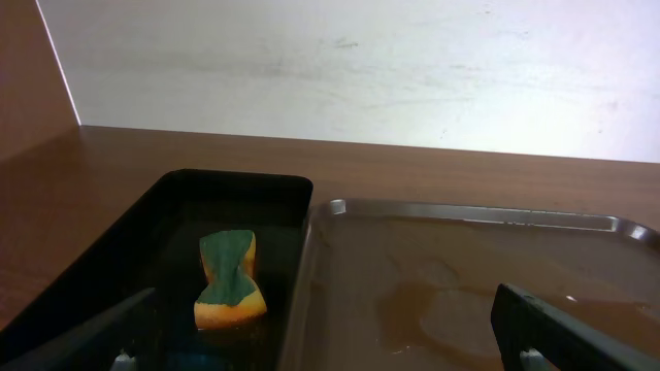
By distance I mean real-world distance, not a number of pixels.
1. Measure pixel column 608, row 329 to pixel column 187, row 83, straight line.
68 cm
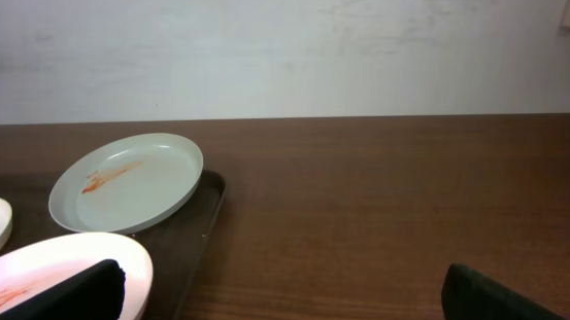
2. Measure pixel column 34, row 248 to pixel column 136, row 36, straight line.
41 cm
